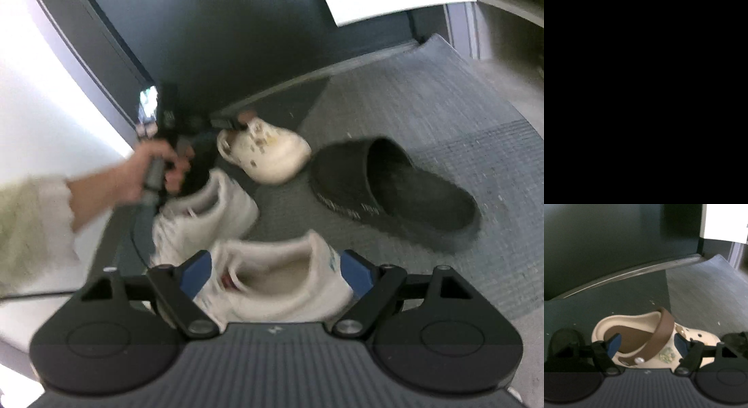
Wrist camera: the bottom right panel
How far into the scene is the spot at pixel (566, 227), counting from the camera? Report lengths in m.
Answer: Approximately 0.246 m.
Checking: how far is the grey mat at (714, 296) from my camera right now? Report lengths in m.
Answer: Maybe 0.306 m.
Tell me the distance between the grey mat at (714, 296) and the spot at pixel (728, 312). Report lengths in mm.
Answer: It comes to 65 mm.
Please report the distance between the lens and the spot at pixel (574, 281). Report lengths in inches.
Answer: It's roughly 14.6 in from the lens.
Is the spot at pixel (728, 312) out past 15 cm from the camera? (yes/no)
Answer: yes
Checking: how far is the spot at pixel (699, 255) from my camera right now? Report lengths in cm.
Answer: 51.9 cm, roughly.
